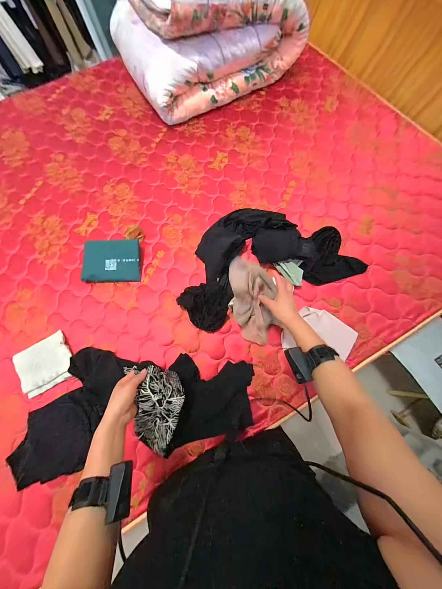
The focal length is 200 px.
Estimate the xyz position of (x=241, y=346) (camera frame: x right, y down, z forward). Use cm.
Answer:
(6.7, 17.3, 65.6)

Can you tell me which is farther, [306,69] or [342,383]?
[306,69]

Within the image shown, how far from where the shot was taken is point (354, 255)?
73.3cm

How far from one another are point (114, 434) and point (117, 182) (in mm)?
956

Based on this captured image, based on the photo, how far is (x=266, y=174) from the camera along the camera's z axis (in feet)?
2.820

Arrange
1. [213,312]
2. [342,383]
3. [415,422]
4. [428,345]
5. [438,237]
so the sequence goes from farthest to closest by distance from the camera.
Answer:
[415,422], [428,345], [438,237], [213,312], [342,383]

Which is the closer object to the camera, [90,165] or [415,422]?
[90,165]

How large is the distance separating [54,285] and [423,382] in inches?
62.34

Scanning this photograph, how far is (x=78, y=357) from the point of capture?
2.087 ft

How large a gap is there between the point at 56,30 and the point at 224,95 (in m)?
1.827

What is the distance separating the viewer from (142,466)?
565mm

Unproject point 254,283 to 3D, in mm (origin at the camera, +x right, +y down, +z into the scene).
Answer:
(94, -30, 560)

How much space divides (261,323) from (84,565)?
0.533 m

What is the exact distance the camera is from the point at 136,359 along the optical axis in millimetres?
650

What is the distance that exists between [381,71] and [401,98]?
18.0cm

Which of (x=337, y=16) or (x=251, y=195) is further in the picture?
(x=337, y=16)

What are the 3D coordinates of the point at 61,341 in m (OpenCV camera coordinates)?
(-0.520, 0.152, 0.642)

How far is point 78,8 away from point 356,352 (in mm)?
3004

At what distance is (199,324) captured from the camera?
0.669 metres

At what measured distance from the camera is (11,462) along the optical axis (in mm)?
556

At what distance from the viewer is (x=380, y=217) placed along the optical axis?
0.782 m

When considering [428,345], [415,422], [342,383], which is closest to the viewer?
[342,383]

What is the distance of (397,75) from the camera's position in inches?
38.48
